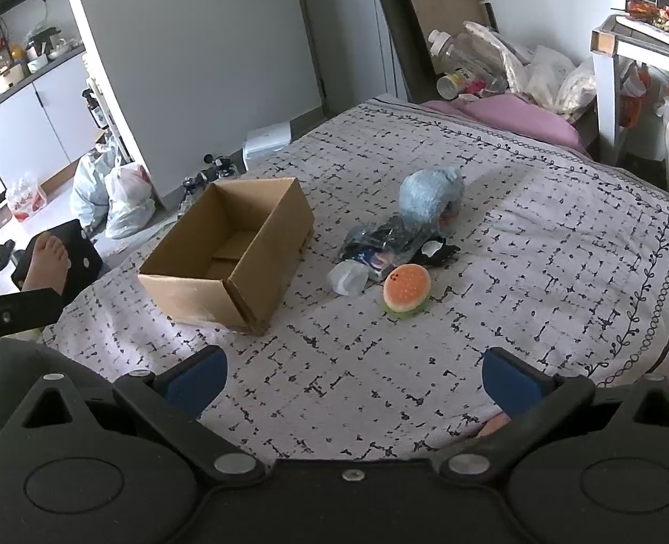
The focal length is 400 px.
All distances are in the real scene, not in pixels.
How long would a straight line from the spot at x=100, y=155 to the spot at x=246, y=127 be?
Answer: ~674 mm
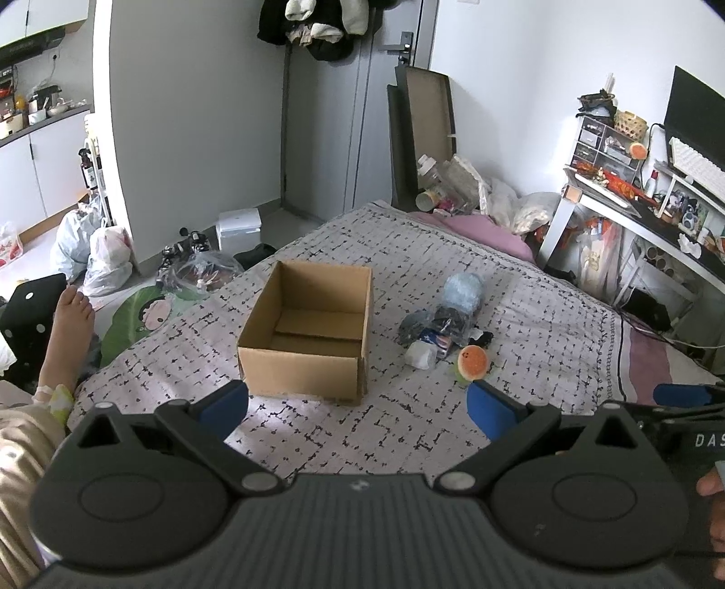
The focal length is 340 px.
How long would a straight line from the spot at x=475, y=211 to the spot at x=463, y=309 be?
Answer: ~516 mm
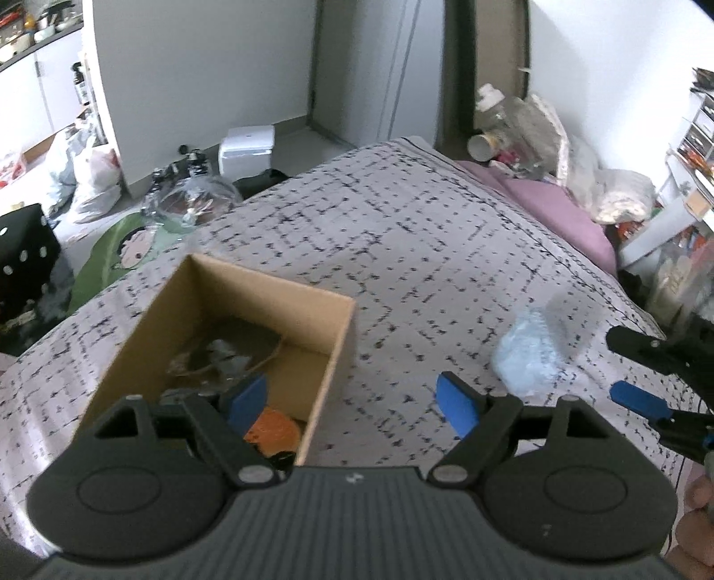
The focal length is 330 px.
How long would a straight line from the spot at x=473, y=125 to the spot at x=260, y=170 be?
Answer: ~783 mm
